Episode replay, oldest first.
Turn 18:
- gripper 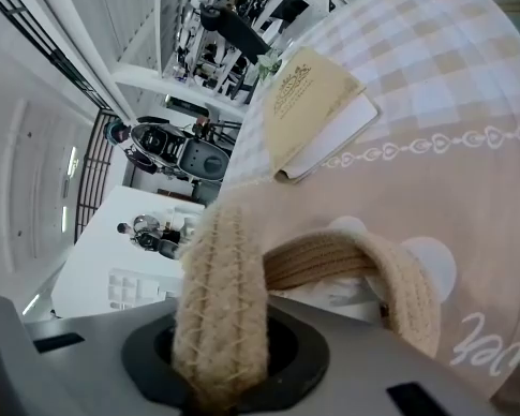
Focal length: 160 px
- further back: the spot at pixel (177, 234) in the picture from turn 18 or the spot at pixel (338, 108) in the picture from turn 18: The spot at pixel (177, 234) in the picture from turn 18
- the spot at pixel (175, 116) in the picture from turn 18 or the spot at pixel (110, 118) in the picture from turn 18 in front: The spot at pixel (110, 118) in the picture from turn 18
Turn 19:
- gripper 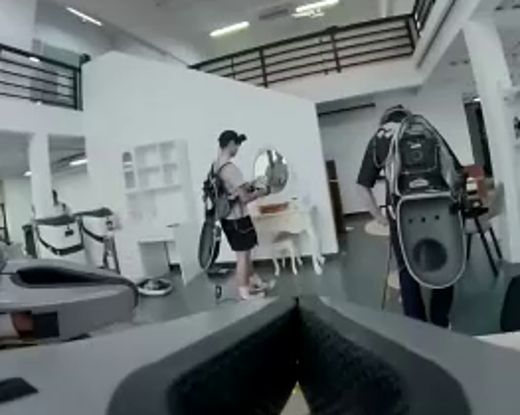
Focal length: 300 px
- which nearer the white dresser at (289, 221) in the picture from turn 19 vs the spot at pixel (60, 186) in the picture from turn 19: The white dresser at (289, 221) in the picture from turn 19
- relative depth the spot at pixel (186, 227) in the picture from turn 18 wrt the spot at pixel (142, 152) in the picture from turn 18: 187 cm
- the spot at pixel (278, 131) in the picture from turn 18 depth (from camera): 24 cm
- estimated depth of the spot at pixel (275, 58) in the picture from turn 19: 496 cm
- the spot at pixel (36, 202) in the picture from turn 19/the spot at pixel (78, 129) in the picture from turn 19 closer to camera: The spot at pixel (36, 202) in the picture from turn 19
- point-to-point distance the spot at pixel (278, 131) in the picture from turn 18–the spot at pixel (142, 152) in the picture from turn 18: 134 cm
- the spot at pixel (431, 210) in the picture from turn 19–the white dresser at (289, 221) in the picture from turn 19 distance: 207 cm
